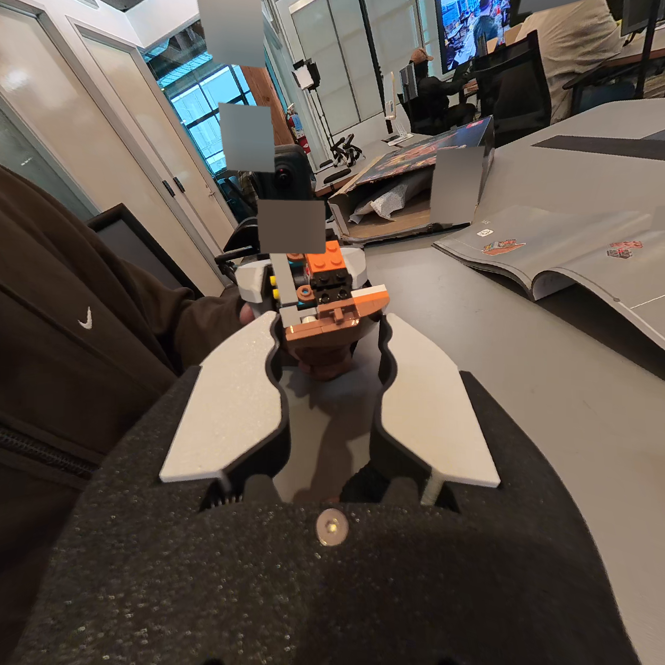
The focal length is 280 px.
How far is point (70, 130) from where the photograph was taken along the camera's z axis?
2.049 m

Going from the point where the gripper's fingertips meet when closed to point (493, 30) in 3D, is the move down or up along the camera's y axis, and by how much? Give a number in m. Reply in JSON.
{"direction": "up", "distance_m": 4.319}

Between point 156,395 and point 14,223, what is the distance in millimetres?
182

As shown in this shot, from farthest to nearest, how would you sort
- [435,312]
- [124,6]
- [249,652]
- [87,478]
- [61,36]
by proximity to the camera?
[124,6] > [61,36] > [435,312] > [87,478] > [249,652]

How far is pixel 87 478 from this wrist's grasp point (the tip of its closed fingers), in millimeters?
191

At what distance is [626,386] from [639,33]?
308.1cm

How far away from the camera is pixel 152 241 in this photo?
2.209ft

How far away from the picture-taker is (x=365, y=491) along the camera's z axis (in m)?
0.178

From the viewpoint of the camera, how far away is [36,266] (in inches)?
8.70

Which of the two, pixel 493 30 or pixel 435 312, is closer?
pixel 435 312

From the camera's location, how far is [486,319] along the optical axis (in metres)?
0.256

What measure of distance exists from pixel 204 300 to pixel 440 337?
10.72 inches

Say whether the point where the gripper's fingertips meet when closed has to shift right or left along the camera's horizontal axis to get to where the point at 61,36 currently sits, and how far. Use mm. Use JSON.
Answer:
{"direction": "left", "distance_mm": 2055}

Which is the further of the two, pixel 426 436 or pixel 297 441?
pixel 297 441

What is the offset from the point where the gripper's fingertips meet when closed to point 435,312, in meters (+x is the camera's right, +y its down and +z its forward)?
(0.107, -0.012, 0.144)

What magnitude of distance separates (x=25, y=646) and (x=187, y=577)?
2.3cm

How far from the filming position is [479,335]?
0.244 meters

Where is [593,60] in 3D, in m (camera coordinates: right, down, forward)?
(1.480, -1.542, 1.582)

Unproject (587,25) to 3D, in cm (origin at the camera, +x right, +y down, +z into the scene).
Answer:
(135.1, -162.5, 147.8)

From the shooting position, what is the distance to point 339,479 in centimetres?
19.4

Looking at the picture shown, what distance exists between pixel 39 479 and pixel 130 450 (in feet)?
0.525

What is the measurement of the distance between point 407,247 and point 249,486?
16.71 inches

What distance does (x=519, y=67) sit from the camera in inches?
62.07

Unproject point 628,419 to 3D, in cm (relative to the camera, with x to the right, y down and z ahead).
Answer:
(16.7, 4.9, 15.7)

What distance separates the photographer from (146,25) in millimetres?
3055

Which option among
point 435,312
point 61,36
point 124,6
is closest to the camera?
point 435,312

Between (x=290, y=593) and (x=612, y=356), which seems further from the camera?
(x=612, y=356)
